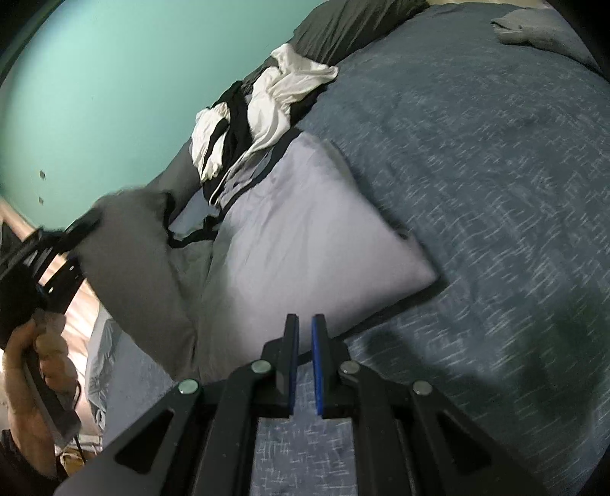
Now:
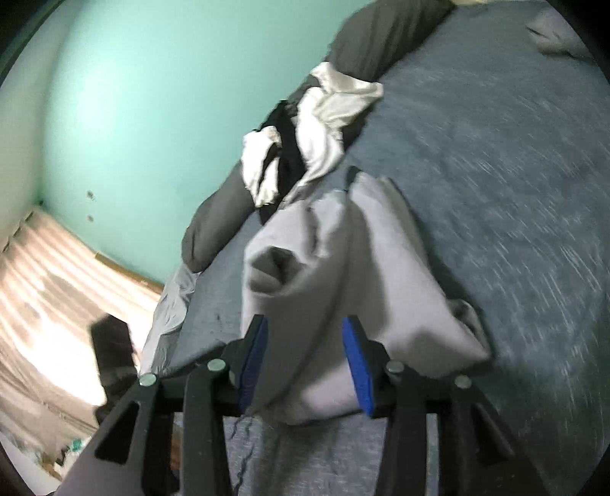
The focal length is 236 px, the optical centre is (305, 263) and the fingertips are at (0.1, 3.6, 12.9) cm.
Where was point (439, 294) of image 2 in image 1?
[376, 224]
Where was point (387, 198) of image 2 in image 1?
[325, 149]
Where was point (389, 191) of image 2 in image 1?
[328, 147]
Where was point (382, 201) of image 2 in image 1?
[319, 150]
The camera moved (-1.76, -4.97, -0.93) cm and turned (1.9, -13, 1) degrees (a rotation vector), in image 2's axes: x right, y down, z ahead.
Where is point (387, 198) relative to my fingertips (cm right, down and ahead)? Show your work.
Match in image 1: (325, 149)
Lens distortion: too large to triangulate
Estimated depth ≈ 25.0 cm
Right of the camera ≈ 9.3 cm
Down from the camera ≈ -7.4 cm
From the fingertips = (right, down, depth) - fingertips = (9.3, -7.4, 25.0) - (0.1, 3.6, 12.9) = (9.2, -11.0, 12.1) cm
Is that point where the fingertips would close? no
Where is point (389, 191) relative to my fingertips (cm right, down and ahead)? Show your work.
Match in image 1: (328, 147)
Lens distortion: too large to triangulate
Estimated depth ≈ 28.3 cm
Right of the camera ≈ 10.9 cm
Down from the camera ≈ -9.3 cm
From the fingertips = (right, down, depth) - fingertips = (10.9, -9.3, 28.3) - (0.1, 3.6, 12.9) = (10.8, -12.9, 15.4) cm
Is that point where the fingertips would close? no
